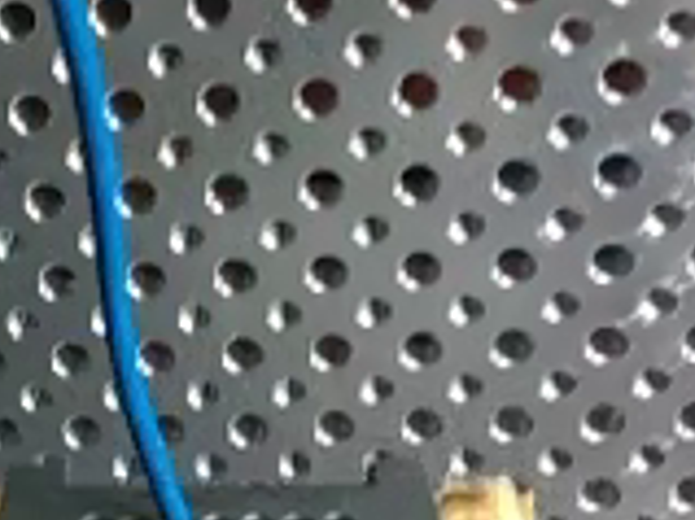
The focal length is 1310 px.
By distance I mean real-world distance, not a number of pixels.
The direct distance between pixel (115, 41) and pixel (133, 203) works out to 3.5 cm.
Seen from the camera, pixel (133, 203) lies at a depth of 28.2 cm.
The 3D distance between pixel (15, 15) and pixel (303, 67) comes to 6.0 cm.
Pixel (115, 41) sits 26.6 cm from the camera.
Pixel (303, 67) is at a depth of 26.8 cm.
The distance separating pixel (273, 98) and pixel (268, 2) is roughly 2.0 cm.
